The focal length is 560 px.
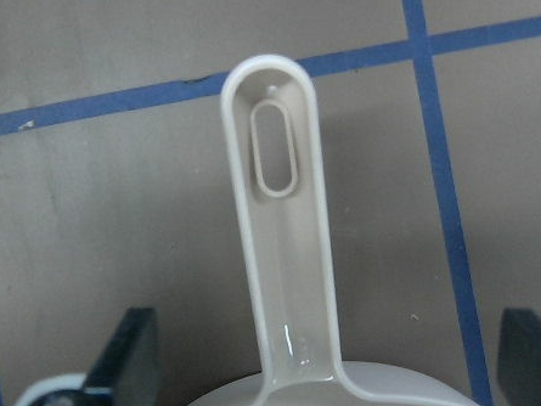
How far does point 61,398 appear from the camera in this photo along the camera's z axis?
98 mm

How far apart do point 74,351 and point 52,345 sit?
0.011 meters

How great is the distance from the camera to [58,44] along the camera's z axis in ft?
0.900

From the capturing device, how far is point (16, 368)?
279mm

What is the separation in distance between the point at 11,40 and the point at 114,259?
11.7cm

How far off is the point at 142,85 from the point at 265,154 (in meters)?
0.069

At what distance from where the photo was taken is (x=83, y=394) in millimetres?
100

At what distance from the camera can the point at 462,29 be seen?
10.93 inches

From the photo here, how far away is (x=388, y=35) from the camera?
0.277 m

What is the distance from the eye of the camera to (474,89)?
27.9cm

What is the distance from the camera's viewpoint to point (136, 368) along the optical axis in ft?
0.398

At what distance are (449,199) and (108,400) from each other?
216 millimetres

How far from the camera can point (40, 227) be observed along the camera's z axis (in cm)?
27.7

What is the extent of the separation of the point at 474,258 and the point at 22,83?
239 millimetres

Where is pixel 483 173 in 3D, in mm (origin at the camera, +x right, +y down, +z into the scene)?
(107, -15, 280)

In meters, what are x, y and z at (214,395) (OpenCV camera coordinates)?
(-0.027, 0.092, 0.272)

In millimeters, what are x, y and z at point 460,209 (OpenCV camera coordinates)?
(95, 3, 280)

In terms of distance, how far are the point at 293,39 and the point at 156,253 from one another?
125 millimetres
